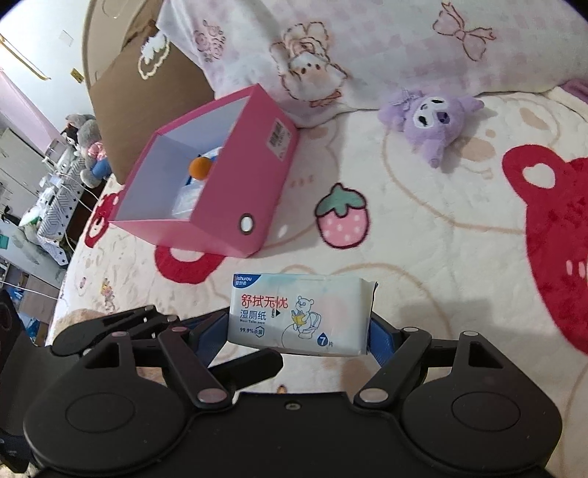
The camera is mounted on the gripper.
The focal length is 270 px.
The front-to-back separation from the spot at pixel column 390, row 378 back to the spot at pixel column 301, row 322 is 62 mm.
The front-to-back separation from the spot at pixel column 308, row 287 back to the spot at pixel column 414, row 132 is 109 mm.
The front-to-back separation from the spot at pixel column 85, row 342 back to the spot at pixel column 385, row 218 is 120 mm.
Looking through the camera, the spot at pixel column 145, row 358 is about 81 mm away.
